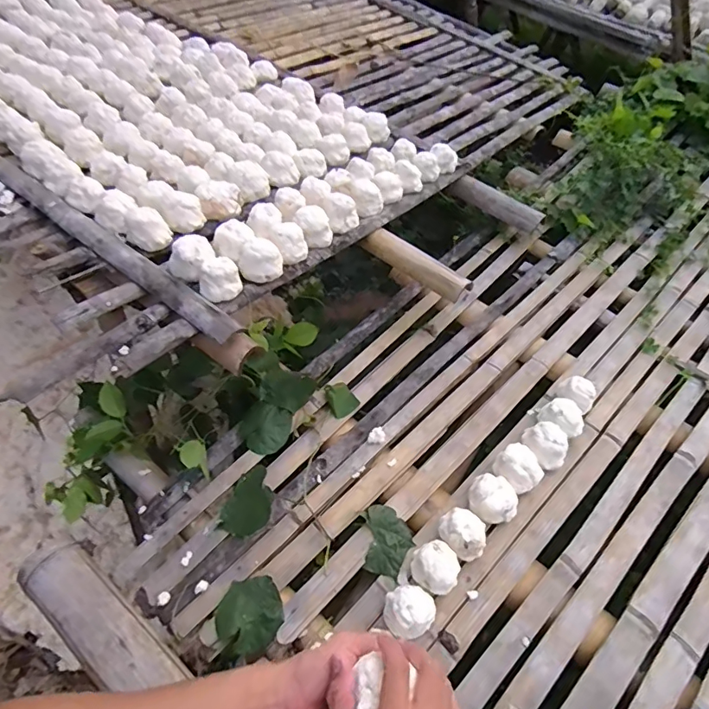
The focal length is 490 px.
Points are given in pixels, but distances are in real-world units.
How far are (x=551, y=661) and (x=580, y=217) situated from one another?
3.101ft

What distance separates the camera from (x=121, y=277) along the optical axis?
2.664 ft

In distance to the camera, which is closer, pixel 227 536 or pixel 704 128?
pixel 227 536

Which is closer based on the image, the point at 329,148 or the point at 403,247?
the point at 403,247

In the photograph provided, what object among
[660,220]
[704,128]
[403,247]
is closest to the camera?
[403,247]

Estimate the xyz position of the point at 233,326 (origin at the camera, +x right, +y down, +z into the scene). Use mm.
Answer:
(-182, -42, 741)

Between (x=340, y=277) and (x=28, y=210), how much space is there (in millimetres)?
1180

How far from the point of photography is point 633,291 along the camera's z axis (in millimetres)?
1076

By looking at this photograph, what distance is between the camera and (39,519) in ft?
3.839

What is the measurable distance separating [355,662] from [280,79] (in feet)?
4.434

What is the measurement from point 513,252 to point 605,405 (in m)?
0.442

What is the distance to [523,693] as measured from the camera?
0.637m

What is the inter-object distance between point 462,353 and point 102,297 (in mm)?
651

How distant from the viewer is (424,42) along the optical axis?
5.616ft

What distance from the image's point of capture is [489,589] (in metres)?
0.717

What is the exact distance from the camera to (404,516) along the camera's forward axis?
78.6cm

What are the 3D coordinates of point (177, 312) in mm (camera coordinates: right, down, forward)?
(-270, -64, 757)

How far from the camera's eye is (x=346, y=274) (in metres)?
1.956

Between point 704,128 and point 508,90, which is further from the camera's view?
point 508,90

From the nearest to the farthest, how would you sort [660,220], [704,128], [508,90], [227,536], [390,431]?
[227,536]
[390,431]
[660,220]
[704,128]
[508,90]

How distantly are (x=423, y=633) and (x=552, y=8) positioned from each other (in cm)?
251.7

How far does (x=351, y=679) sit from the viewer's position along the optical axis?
1.331 feet

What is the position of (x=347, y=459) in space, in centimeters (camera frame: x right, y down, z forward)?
(-1.1, 18.0, 84.0)
